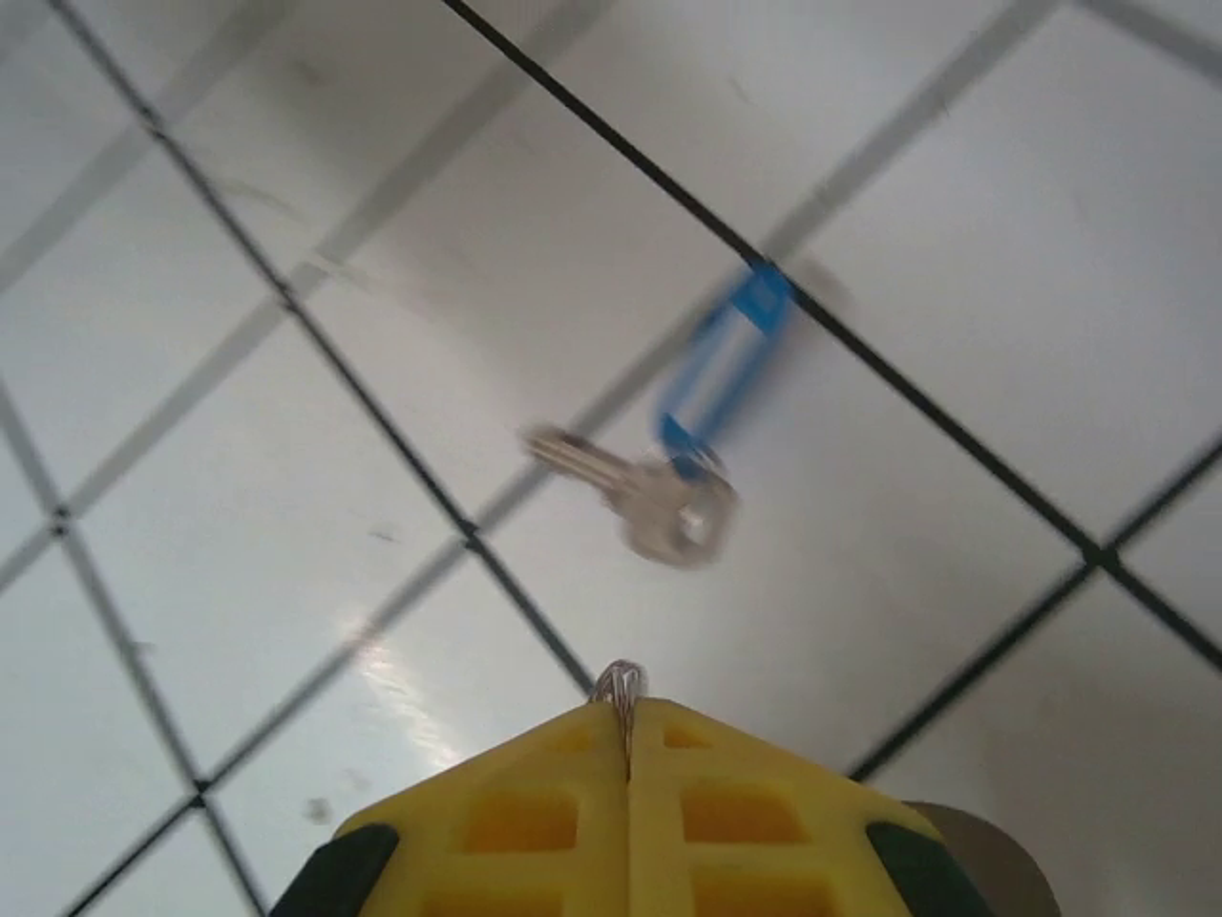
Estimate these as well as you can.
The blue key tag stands 2 cm high.
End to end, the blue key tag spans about 5 cm.
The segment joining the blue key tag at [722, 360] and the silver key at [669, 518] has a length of 4 cm.
